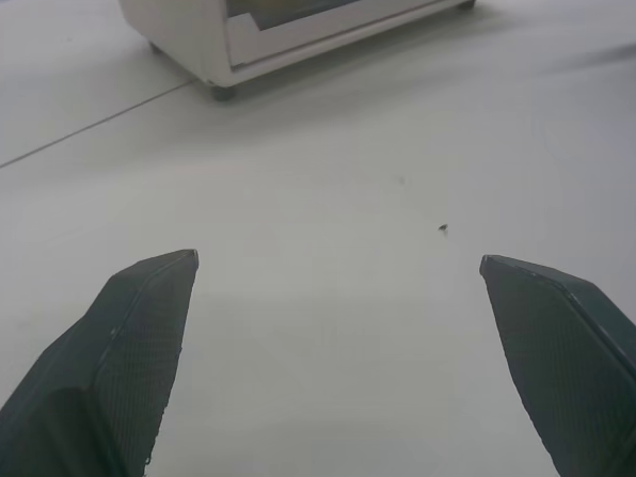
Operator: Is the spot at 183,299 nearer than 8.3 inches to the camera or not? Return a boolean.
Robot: true
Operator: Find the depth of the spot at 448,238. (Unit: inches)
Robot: around 7.3 inches
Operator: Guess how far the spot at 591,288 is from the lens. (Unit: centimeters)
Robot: around 7.4 centimeters
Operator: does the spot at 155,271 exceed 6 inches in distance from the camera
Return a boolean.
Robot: false
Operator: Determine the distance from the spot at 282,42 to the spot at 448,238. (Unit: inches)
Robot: around 6.7 inches
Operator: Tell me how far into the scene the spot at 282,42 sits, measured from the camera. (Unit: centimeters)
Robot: around 26.8 centimeters
